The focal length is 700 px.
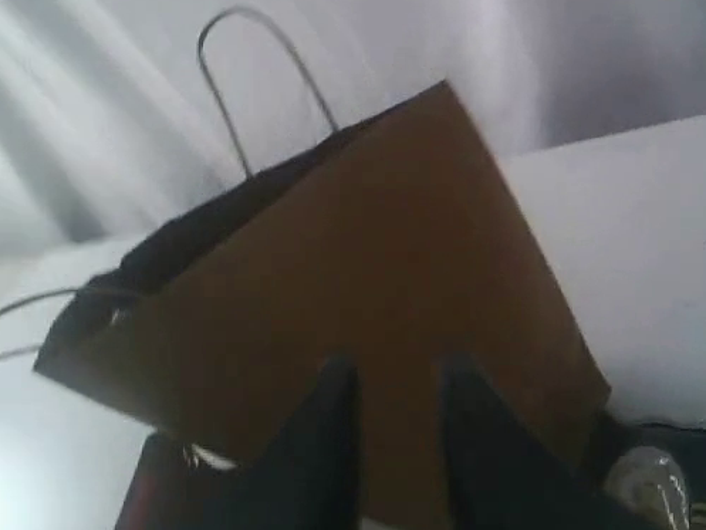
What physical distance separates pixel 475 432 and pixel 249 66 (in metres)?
0.926

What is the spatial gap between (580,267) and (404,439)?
29.5cm

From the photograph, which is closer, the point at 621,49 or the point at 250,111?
the point at 621,49

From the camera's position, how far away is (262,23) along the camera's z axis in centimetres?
89.4

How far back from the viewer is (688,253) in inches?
21.71

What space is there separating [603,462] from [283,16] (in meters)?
0.664

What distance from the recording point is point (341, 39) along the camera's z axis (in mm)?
863

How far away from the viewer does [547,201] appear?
2.257 ft

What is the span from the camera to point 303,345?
1.106 ft

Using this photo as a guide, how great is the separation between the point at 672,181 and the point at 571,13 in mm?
222

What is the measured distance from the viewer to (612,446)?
0.433 meters

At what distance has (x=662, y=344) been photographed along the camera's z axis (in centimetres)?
50.2

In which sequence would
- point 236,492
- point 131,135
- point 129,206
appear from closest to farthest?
point 236,492, point 131,135, point 129,206

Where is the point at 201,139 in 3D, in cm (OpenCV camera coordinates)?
(-24.0, -19.8, 111.1)

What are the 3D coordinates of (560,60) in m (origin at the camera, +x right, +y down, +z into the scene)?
(0.232, -0.229, 0.766)

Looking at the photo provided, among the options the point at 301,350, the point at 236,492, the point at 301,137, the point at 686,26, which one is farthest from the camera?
the point at 301,137

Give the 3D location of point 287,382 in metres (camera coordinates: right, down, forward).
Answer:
(-0.032, 0.058, 0.350)

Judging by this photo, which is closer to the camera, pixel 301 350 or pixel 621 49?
pixel 301 350

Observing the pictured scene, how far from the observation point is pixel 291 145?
1042 mm

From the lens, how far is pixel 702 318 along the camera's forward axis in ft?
1.647

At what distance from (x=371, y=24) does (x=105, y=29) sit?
42.5 cm

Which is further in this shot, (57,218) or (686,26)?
(57,218)

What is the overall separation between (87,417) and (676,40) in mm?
749
